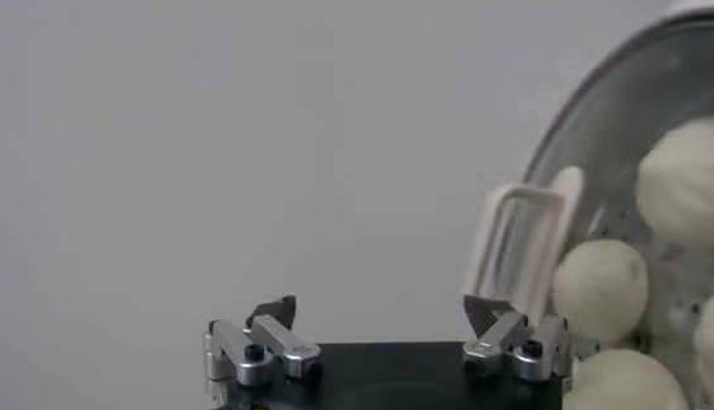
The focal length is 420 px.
Q1. please estimate depth for the point at [166, 285]
A1. 22.2in

Q2. If I'm looking through this camera, how far away is the point at [286, 223]?
A2. 21.9in

Q3. how far apart the point at [631, 214] and the point at [166, 285]
A3. 21.2in

